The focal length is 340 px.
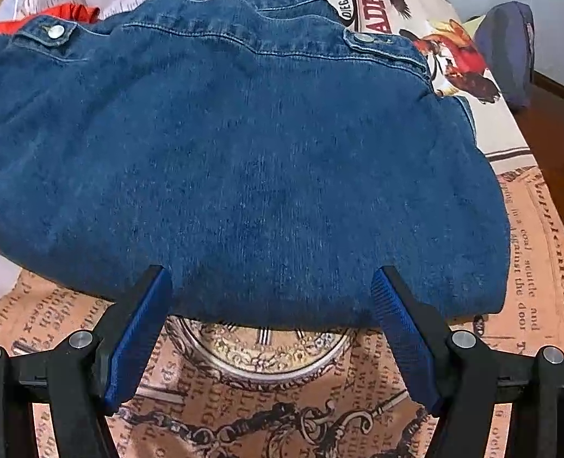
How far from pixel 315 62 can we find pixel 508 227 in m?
0.173

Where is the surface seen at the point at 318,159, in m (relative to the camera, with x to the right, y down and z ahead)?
(0.021, -0.039, 0.188)

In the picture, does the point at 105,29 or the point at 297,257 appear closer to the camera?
the point at 297,257

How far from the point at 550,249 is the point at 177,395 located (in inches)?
11.46

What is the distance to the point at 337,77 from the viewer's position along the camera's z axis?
21.1cm

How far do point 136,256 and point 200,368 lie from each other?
67 millimetres

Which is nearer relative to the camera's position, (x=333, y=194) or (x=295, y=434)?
(x=295, y=434)

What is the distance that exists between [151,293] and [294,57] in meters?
0.185

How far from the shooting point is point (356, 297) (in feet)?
0.555

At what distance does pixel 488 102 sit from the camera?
1.101ft

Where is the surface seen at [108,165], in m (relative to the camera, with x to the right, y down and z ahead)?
(-0.100, -0.034, 0.172)

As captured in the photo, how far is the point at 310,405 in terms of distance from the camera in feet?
0.525

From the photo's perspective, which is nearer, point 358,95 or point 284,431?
point 284,431

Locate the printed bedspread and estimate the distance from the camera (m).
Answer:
(279, 437), 0.146 m

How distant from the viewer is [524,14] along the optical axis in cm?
84.9

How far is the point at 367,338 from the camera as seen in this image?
0.185 meters

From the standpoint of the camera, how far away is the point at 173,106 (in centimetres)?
18.3

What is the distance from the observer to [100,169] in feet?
0.563
